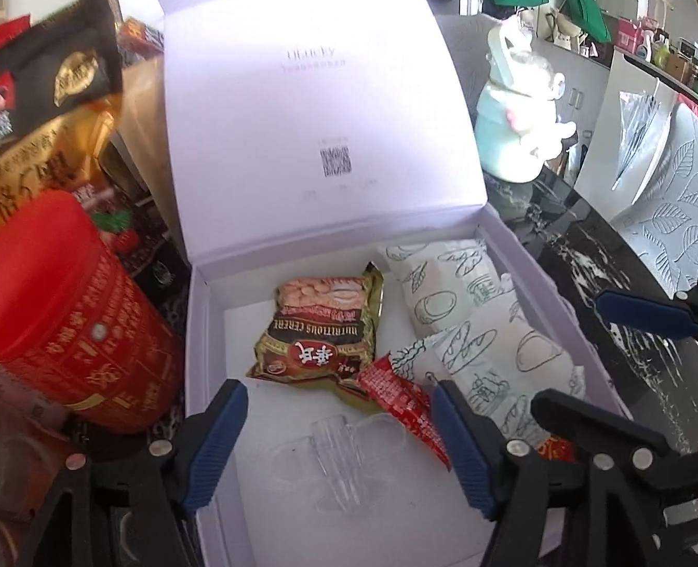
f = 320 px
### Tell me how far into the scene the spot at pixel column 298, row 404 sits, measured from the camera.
7.5 in.

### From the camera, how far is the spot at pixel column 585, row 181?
54.8 in.

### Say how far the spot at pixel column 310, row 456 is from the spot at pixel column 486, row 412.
4.1 in.

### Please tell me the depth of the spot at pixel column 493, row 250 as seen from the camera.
8.9 in.

